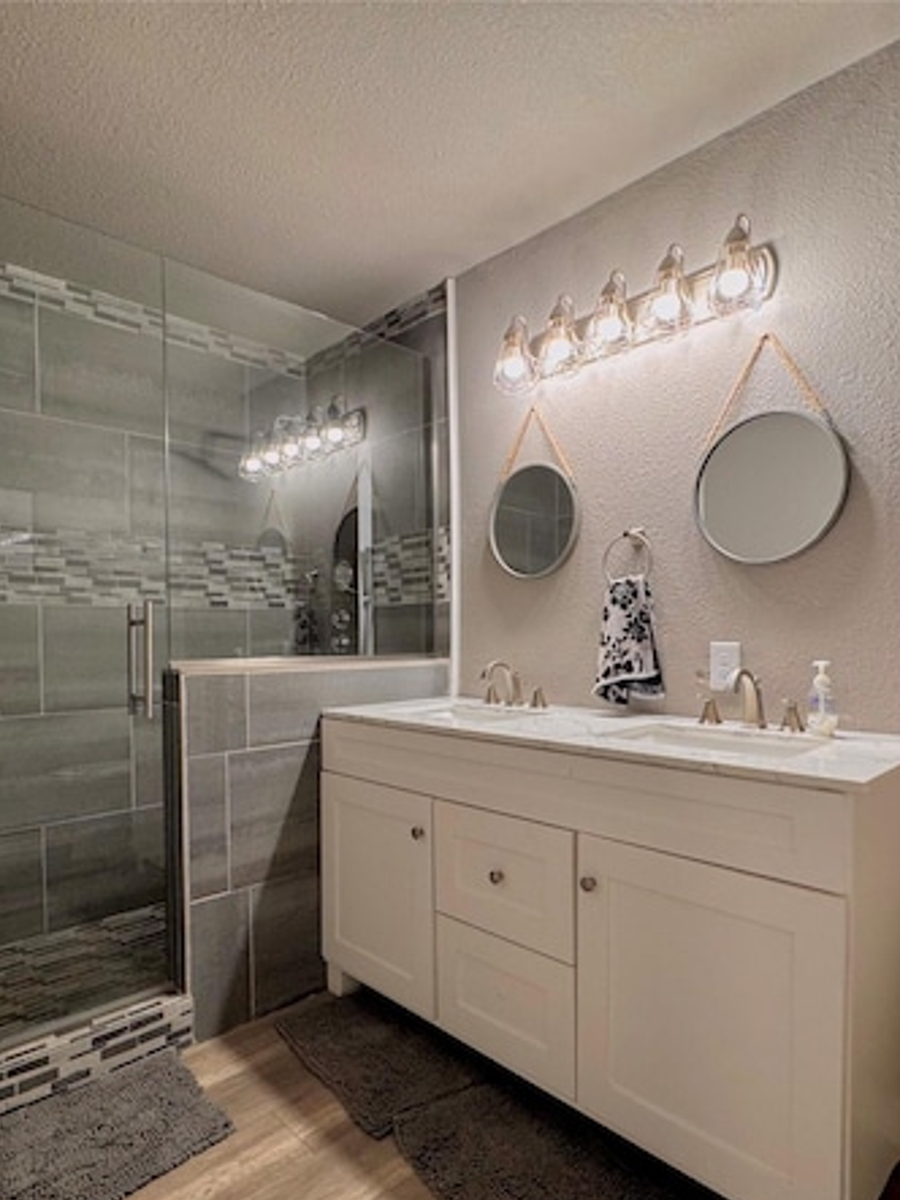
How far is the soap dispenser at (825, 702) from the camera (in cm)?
163.2
